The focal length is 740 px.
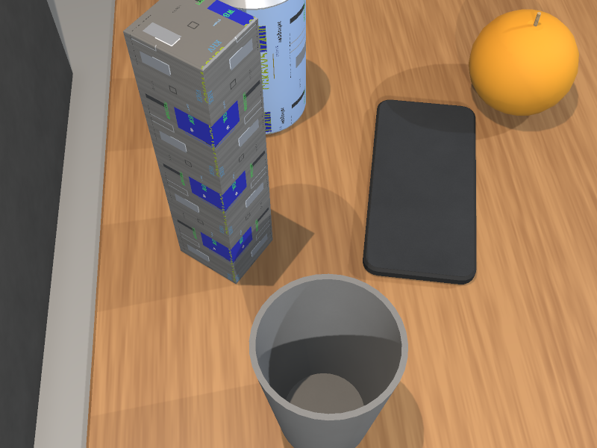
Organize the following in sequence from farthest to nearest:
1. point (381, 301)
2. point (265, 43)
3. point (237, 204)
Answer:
point (265, 43) > point (237, 204) > point (381, 301)

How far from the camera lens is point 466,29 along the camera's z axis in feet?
1.976

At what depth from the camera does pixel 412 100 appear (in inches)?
22.00

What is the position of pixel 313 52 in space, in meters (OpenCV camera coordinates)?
(0.012, -0.137, 0.588)

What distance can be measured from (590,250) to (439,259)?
0.102 meters

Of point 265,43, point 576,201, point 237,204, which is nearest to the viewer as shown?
point 237,204

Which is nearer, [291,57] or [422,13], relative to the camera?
[291,57]

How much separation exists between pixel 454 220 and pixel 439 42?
17.9 centimetres

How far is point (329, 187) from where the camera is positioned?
0.513m

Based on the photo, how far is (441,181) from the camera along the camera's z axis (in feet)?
1.657

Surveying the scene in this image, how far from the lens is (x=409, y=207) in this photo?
493 mm

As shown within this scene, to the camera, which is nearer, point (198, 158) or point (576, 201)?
point (198, 158)

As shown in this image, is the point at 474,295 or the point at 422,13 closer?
the point at 474,295

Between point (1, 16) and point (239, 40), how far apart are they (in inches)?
35.45

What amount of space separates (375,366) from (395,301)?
3.17 inches

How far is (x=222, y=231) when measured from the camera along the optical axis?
0.424m

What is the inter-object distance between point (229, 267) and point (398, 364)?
0.150 metres

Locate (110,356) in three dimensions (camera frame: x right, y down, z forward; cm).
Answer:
(-11.3, 8.0, 44.3)

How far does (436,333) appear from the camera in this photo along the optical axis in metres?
0.450

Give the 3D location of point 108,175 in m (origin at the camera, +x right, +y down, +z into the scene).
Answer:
(-0.134, -0.034, 0.520)

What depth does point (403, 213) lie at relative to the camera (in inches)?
19.30

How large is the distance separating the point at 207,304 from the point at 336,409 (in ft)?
0.345

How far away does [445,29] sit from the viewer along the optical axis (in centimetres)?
60.2
